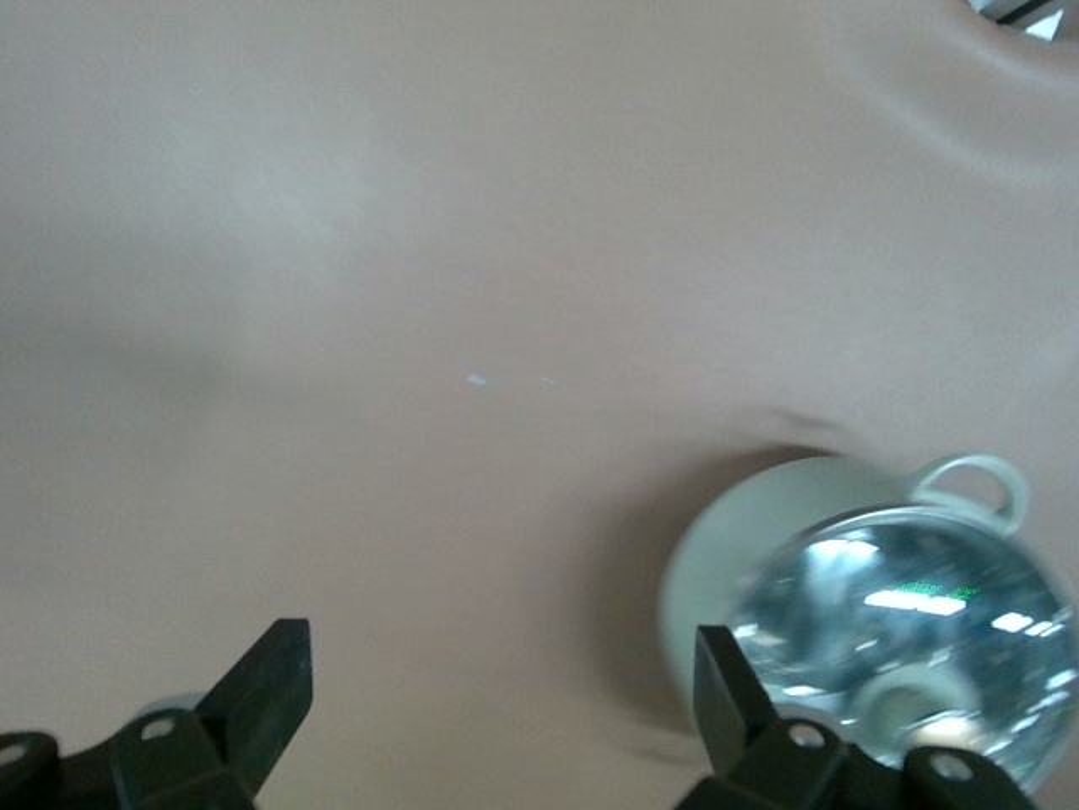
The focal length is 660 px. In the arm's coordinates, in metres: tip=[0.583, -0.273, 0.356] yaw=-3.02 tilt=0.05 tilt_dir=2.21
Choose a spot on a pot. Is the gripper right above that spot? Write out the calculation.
Pot: at (885, 618)
Where the gripper would land: (521, 431)
Error right in the picture ≈ 0.245 m
Error up in the picture ≈ -0.116 m
Picture right, in the arm's axes = (cos(yaw), sin(yaw)) = (cos(-3.02), sin(-3.02)) = (-0.993, -0.121)
Picture up, in the arm's axes = (-sin(yaw), cos(yaw)) = (0.121, -0.993)
Move = error right × picture right + error up × picture up = 0.245 × (-0.993, -0.121) + (-0.116) × (0.121, -0.993) = (-0.257, 0.086) m
Goal = tip + move = (0.583, -0.273) + (-0.257, 0.086) = (0.326, -0.187) m
Distance to move = √((-0.257)² + 0.086²) = 0.271 m
Lined up (within 0.02 m)? 0.271 ≥ 0.02, so no
